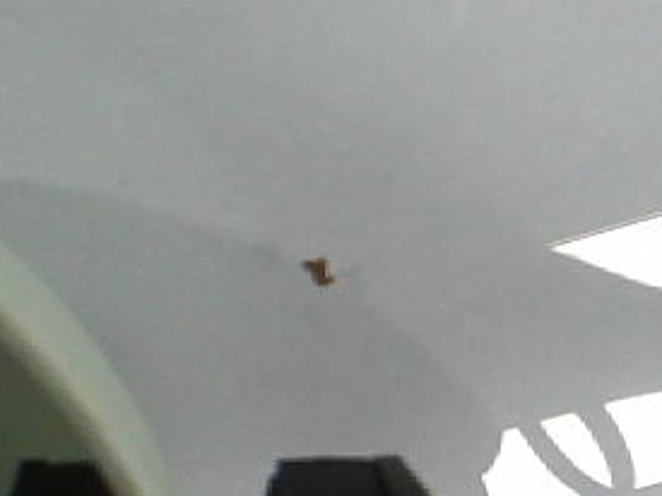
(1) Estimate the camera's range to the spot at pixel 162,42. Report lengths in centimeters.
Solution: I'd estimate 14.9cm.
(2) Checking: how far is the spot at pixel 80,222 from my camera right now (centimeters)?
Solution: I'd say 15.4cm.
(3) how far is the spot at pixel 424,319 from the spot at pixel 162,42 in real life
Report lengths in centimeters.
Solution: Looks like 4.9cm.
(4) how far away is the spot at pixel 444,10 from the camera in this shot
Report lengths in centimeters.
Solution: 15.0cm or so.
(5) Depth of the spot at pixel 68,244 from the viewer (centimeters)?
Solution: 15.4cm, roughly.
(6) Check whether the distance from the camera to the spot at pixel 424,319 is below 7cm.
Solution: no
